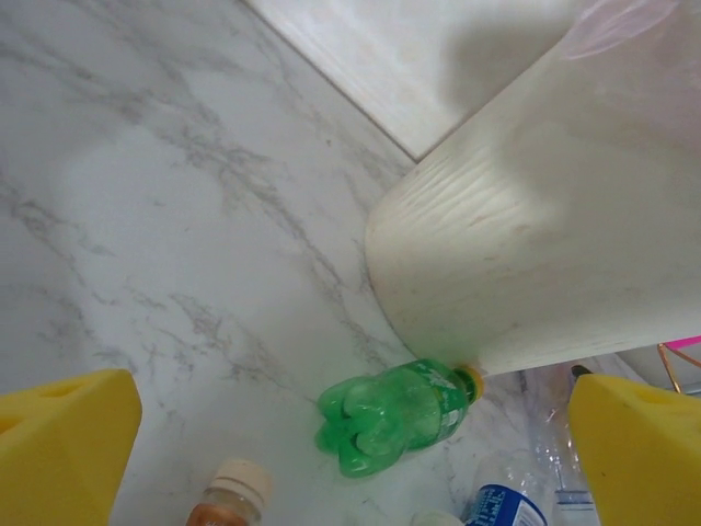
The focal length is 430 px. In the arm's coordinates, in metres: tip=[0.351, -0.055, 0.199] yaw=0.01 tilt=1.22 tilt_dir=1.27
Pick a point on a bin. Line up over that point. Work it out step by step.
Bin: at (526, 252)
Spot straight below the gripper: (115, 473)
Offset right in the picture: about 0.178 m
Offset up in the picture: about 0.138 m
Picture right, in the arm's axes = (cos(yaw), sin(yaw)) = (cos(0.01), sin(0.01)) = (1.000, 0.010)
Picture up, in the arm's axes = (-sin(yaw), cos(yaw)) = (-0.010, 1.000)
Move = offset right * picture right + offset up * picture up = 0.178 * (1.000, 0.010) + 0.138 * (-0.010, 1.000) = (0.177, 0.140) m
Goal = tip + move = (0.351, -0.055) + (0.177, 0.140) = (0.528, 0.085) m
Distance to move = sqrt(0.177^2 + 0.140^2) = 0.226 m
Already lined up (within 0.02 m)? 0.226 >= 0.02, so no
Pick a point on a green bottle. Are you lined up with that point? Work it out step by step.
Green bottle: at (397, 416)
Spot straight below the gripper: (115, 473)
Offset right in the picture: about 0.143 m
Offset up in the picture: about 0.043 m
Picture right, in the arm's axes = (cos(yaw), sin(yaw)) = (cos(0.01), sin(0.01)) = (1.000, 0.010)
Picture up, in the arm's axes = (-sin(yaw), cos(yaw)) = (-0.010, 1.000)
Move = offset right * picture right + offset up * picture up = 0.143 * (1.000, 0.010) + 0.043 * (-0.010, 1.000) = (0.143, 0.044) m
Goal = tip + move = (0.351, -0.055) + (0.143, 0.044) = (0.494, -0.011) m
Distance to move = sqrt(0.143^2 + 0.044^2) = 0.150 m
Lined up (within 0.02 m)? 0.150 >= 0.02, so no
